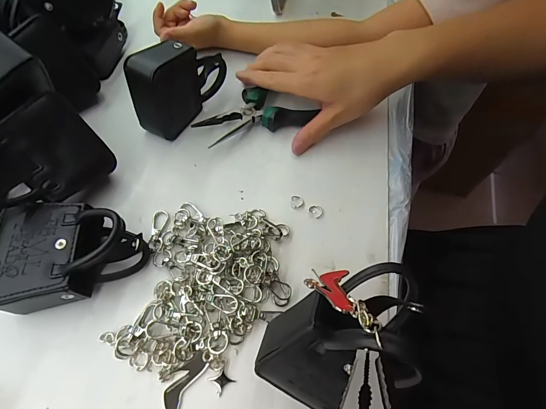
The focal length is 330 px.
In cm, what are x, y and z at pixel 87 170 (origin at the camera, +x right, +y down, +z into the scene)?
(-15.2, -2.8, 27.3)

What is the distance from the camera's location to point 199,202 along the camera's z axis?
0.300 meters

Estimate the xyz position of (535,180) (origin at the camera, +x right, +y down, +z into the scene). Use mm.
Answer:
(1057, -95, 1332)

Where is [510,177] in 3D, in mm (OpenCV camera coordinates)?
(963, -111, 1346)

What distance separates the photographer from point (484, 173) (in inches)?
46.04

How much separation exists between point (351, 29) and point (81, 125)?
0.978 feet

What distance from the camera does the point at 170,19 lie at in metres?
0.381

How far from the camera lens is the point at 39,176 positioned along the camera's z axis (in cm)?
25.3

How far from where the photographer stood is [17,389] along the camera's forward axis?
221 millimetres

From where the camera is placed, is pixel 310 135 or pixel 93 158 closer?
pixel 93 158

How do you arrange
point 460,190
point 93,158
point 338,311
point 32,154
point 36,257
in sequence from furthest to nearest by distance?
point 460,190 > point 93,158 > point 32,154 > point 36,257 > point 338,311

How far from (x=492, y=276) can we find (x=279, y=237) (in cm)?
20.4

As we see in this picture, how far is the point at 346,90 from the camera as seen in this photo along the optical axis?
30.8 centimetres

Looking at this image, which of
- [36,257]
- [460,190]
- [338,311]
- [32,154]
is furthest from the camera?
[460,190]

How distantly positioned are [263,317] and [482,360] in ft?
0.617

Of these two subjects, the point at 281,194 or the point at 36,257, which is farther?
the point at 281,194

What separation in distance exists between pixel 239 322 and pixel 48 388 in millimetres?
133

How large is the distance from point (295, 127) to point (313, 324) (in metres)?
0.232

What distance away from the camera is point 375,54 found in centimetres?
31.5

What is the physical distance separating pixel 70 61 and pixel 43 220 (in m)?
0.180

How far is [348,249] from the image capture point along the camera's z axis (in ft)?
0.941

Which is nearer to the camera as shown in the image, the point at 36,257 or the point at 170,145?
the point at 36,257

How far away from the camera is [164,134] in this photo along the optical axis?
0.325 m
